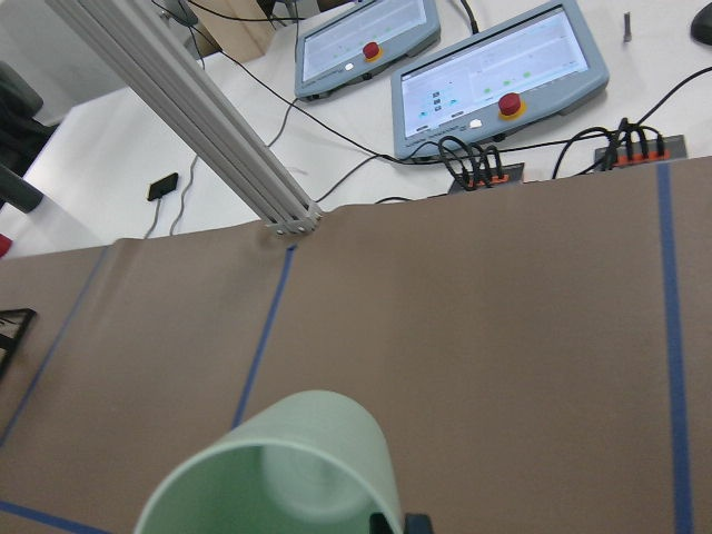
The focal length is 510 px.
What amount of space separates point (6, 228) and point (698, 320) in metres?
1.159

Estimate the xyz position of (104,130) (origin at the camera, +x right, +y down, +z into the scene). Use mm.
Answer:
(-538, -287, 1093)

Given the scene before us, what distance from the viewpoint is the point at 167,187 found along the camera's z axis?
0.900 meters

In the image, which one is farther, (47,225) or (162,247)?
(47,225)

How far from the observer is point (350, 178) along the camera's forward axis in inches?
28.96

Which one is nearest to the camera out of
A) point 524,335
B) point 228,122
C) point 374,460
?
point 374,460

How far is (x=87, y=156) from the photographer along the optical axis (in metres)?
1.062

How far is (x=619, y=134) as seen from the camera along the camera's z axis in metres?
0.516

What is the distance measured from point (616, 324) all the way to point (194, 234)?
476 mm

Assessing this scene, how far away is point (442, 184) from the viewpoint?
25.80 inches

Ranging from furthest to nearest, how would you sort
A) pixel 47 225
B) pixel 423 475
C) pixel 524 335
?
pixel 47 225
pixel 524 335
pixel 423 475

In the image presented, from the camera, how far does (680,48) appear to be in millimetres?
633

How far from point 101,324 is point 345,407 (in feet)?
1.674

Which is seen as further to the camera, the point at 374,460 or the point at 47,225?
the point at 47,225

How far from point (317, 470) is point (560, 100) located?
571mm

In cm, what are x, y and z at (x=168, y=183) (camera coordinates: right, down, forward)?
(-33.1, -14.5, 90.4)

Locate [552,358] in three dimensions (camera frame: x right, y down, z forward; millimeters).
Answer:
(154, 73, 402)

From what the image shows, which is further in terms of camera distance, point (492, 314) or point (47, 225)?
point (47, 225)

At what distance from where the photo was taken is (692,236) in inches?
16.23

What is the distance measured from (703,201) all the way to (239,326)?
438 millimetres

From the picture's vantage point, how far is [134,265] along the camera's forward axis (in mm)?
645

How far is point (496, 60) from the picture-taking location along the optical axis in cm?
71.8

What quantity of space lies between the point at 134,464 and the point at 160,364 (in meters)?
0.101
